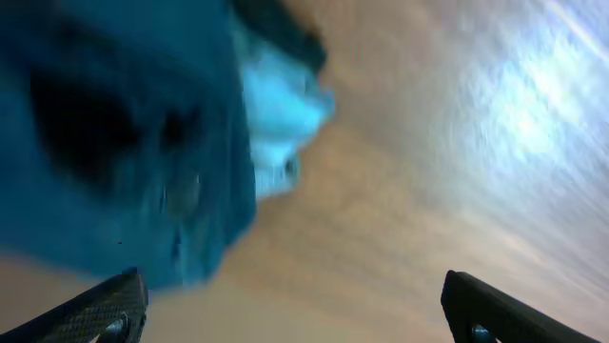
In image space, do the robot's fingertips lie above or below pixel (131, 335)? Above
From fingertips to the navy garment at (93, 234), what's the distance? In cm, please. Approx. 14.6 cm
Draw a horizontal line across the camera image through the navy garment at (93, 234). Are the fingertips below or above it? Below
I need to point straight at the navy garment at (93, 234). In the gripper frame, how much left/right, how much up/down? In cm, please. 12.1 cm left, then 3.6 cm down
